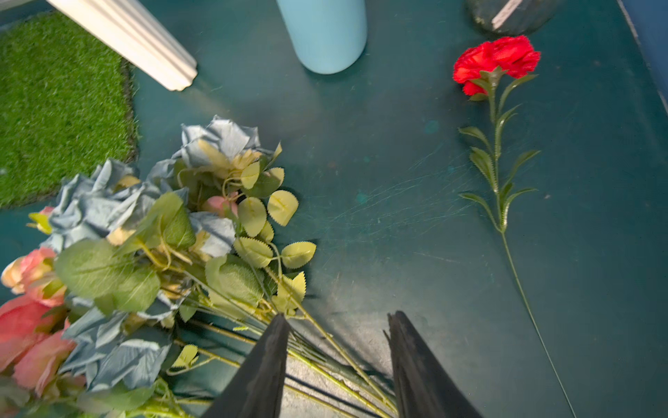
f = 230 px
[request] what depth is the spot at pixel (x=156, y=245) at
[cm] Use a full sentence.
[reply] From the lens, the spot at pixel (x=156, y=245) is about 18.6 centimeters away.
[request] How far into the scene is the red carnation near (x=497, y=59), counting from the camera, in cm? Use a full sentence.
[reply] In camera coordinates, the red carnation near (x=497, y=59) has a depth of 23.7 centimeters.
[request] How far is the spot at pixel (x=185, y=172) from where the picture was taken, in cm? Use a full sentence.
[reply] The estimated depth of the spot at pixel (x=185, y=172) from the camera is 24.4 centimeters.
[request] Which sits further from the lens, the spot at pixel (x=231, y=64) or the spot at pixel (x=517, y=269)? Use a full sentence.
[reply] Of the spot at pixel (x=517, y=269) and the spot at pixel (x=231, y=64), the one sitting further away is the spot at pixel (x=231, y=64).
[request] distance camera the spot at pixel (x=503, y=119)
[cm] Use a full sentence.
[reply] As far as I can tell, the spot at pixel (x=503, y=119) is 24.7 centimeters from the camera.
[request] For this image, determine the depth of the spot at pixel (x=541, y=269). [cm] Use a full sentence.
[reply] The z-distance from the camera to the spot at pixel (x=541, y=269) is 24.3 centimeters.
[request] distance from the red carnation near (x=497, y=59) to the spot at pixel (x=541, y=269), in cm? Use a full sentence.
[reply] The real-world distance between the red carnation near (x=497, y=59) and the spot at pixel (x=541, y=269) is approximately 20.7 centimeters.
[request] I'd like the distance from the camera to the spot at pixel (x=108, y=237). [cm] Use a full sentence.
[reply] The spot at pixel (x=108, y=237) has a depth from the camera of 16.8 centimeters.
